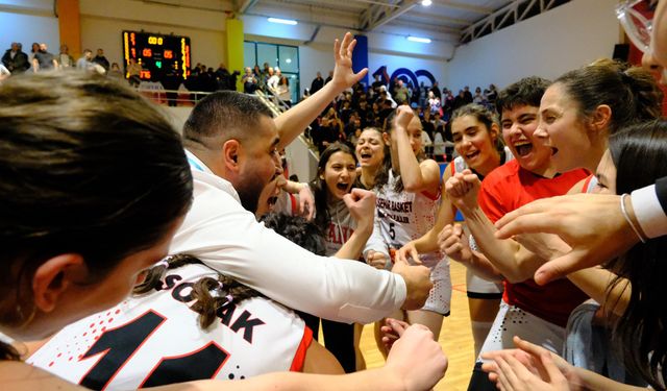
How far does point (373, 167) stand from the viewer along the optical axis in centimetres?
360

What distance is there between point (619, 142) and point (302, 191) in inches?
83.7

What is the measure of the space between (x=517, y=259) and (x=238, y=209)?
1164 millimetres

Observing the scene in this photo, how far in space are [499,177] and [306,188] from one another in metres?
1.47

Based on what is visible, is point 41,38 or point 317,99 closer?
point 317,99

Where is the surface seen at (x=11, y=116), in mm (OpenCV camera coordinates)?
(-448, -110, 601)

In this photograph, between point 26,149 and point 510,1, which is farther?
point 510,1

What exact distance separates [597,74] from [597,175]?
2.19 feet

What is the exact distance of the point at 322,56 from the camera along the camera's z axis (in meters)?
17.5

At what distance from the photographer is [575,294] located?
1729mm

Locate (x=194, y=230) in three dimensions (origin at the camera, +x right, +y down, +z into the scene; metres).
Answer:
(-0.37, 0.10, 1.16)

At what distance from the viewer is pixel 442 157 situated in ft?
45.3

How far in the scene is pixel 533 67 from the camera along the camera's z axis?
1647 cm

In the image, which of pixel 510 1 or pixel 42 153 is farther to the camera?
pixel 510 1

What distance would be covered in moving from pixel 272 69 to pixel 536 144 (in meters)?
13.7

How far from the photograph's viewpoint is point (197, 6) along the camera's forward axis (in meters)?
15.0

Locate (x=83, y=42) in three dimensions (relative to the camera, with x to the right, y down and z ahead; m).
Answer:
(-7.86, -4.82, 13.57)

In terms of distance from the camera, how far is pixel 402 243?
125 inches

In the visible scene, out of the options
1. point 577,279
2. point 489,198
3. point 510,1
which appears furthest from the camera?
point 510,1

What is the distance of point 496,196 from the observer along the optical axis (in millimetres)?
2021

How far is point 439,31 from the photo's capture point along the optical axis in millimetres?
19516

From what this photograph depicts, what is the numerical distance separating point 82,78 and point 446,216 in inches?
94.5

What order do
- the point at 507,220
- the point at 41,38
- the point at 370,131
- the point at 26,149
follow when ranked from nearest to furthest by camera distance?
the point at 26,149 < the point at 507,220 < the point at 370,131 < the point at 41,38
